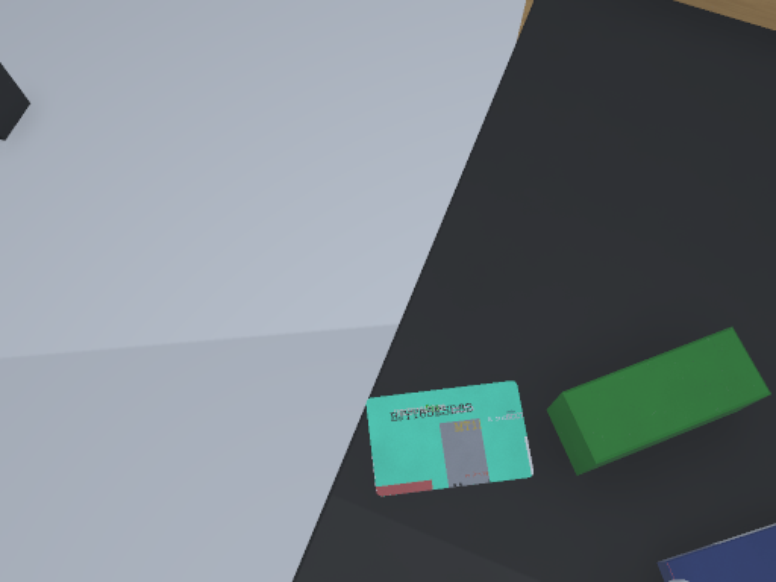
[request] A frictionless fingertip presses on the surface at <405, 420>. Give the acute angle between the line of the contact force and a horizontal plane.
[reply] About 90°
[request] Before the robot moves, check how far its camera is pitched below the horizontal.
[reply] About 69°
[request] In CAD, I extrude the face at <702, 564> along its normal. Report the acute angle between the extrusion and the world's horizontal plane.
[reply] About 90°
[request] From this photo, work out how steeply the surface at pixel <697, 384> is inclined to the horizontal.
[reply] About 0°
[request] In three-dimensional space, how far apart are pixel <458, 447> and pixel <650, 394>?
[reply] About 10.5 cm
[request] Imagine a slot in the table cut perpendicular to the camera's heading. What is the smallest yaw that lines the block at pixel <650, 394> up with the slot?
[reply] About 21°
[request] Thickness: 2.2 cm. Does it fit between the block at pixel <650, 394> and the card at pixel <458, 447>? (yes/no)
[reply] No
